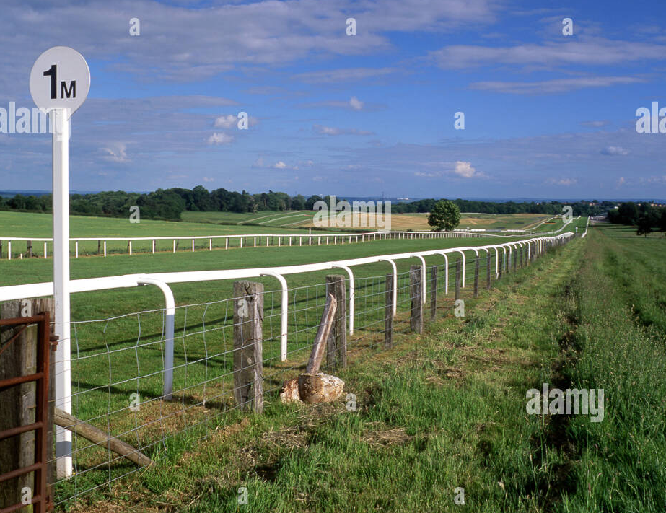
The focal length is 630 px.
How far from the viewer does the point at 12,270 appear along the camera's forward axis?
19230 mm

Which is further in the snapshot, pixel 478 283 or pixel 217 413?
pixel 478 283

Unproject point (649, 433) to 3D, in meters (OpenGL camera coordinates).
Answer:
(2.43, -1.36, -4.79)

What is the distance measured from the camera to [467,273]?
21968 mm

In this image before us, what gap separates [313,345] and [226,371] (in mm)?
1172

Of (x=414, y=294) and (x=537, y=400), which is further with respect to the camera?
(x=414, y=294)

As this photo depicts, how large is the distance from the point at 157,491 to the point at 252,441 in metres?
0.95

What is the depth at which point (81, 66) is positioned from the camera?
425 centimetres

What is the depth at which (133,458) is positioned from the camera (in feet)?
14.7

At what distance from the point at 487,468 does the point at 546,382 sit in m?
2.59

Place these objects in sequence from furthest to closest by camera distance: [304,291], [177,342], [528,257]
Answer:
[528,257]
[304,291]
[177,342]

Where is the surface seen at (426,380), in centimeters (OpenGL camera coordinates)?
(102, -135, -687)

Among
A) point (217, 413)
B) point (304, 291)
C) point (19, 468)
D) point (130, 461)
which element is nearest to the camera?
point (19, 468)

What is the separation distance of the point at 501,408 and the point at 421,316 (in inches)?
174

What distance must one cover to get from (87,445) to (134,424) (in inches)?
16.2

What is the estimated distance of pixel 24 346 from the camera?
12.1 ft

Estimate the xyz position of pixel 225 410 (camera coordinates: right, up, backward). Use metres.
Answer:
(-0.97, -1.39, -5.76)

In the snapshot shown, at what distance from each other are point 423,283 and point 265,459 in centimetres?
615

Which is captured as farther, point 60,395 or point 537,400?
point 537,400

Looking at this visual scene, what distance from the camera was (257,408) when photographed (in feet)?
18.7

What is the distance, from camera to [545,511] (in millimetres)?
3794

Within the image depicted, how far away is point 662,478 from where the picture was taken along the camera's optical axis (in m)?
3.94

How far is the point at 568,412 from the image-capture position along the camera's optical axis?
5645 mm
